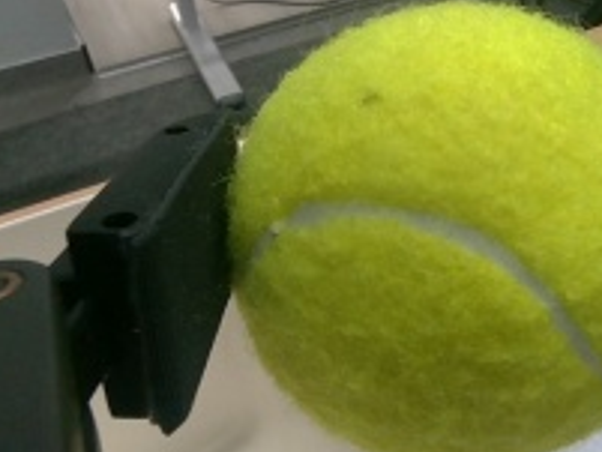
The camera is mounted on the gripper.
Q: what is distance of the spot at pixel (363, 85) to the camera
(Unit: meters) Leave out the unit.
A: 0.066
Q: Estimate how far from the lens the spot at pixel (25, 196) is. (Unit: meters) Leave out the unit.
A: 1.461
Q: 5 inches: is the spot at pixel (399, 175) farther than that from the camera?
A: no
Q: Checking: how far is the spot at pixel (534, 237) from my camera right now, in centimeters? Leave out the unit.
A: 5.8
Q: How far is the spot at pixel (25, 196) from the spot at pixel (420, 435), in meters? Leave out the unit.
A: 1.509
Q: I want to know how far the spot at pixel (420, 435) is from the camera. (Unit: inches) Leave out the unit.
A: 2.7
